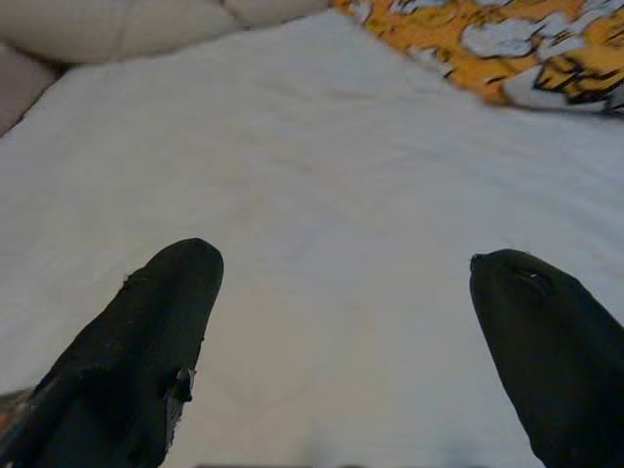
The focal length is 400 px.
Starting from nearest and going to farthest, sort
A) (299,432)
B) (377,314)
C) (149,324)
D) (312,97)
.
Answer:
(149,324), (299,432), (377,314), (312,97)

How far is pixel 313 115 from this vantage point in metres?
0.570

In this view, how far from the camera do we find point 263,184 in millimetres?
461

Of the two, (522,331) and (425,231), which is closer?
(522,331)

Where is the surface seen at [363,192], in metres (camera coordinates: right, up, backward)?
(0.053, 0.048, -0.426)

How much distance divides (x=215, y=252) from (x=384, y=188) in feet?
1.132

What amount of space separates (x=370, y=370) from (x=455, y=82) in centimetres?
46.8

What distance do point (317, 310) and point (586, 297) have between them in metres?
0.258

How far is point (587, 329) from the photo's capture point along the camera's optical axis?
2.60 inches

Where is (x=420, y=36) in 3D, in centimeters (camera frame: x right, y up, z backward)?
(19.5, 36.8, -72.1)

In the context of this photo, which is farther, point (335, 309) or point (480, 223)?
point (480, 223)

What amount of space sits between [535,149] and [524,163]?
0.031m

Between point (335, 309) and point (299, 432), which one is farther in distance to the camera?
point (335, 309)

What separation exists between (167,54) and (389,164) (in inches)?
26.62

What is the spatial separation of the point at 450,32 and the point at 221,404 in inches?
28.36

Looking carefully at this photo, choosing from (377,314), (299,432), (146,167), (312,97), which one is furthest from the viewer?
(312,97)

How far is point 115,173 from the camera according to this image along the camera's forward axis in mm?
528

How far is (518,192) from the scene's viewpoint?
39.2 cm

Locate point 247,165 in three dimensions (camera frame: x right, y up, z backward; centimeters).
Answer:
(-8.3, 9.0, -49.7)

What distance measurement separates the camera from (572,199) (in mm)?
374

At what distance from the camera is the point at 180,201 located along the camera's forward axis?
18.08 inches

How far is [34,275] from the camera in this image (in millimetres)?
395

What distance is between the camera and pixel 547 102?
0.481 m
